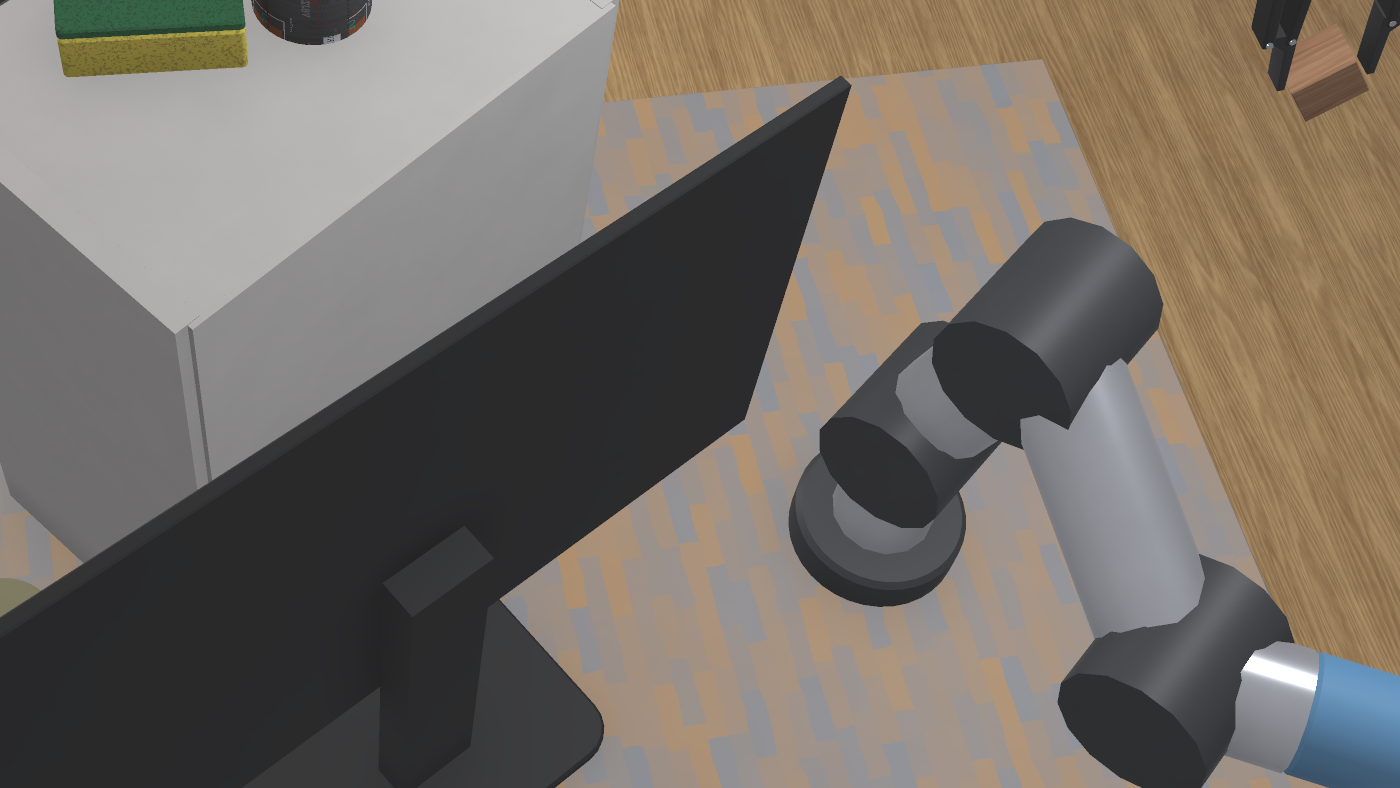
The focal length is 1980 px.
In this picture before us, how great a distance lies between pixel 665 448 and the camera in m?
1.220

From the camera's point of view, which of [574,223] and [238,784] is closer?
[238,784]

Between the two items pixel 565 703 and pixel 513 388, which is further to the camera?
pixel 565 703

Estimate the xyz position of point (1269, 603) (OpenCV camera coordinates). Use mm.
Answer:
(319, 117, 1111)

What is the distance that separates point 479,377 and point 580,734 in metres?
0.426

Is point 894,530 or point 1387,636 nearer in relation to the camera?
point 894,530

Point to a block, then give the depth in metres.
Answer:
(1324, 73), 1.272 metres

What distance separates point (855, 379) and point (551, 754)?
1.253ft

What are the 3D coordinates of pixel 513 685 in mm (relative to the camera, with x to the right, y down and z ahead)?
(-123, 193, 1312)

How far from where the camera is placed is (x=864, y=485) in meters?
1.291

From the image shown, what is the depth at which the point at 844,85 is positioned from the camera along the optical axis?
1.010 m

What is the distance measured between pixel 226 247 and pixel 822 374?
2.044ft

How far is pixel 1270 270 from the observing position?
2747mm

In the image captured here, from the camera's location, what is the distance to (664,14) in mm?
2832

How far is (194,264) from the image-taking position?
950 millimetres

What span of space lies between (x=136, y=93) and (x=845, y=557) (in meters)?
0.596

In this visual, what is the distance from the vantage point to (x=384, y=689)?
115.2 cm

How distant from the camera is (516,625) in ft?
4.378
